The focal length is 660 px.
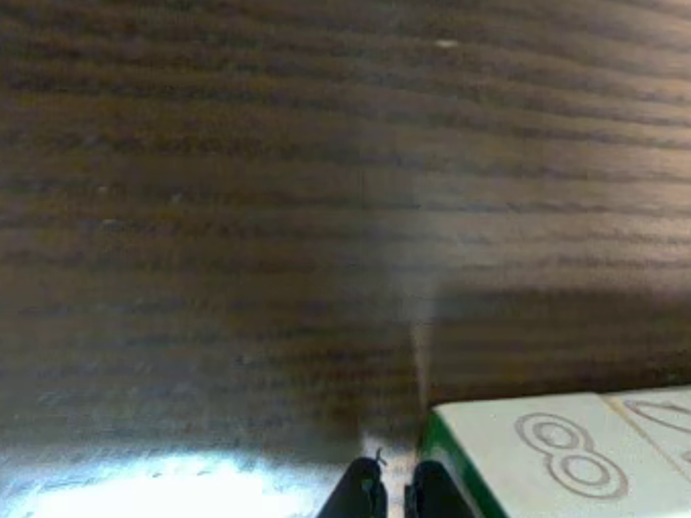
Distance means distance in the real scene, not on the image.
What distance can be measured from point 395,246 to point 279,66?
28 millimetres

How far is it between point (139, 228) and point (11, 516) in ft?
0.138

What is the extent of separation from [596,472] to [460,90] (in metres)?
0.054

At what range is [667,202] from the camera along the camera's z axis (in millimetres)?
100

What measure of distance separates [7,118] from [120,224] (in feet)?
0.051

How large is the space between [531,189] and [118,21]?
0.183 feet

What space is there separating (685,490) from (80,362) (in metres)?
0.081

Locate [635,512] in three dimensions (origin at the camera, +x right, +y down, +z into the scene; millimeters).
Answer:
(37, 32, 81)

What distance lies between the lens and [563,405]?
0.325 feet

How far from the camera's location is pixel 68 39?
6.8cm

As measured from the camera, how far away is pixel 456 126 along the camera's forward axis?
84mm

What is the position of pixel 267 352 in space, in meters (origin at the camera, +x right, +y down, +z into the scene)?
(-0.010, 0.012, 0.089)

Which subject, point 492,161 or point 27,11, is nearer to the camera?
point 27,11

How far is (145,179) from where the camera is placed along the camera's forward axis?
0.075 m

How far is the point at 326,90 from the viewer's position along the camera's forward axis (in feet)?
0.254

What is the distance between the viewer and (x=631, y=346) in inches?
4.33

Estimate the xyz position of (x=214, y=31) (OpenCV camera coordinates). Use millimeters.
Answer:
(-14, -24, 72)

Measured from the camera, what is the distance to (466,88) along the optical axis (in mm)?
82

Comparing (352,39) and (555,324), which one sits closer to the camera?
(352,39)

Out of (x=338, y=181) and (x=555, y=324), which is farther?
(x=555, y=324)

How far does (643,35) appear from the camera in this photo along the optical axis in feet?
0.286
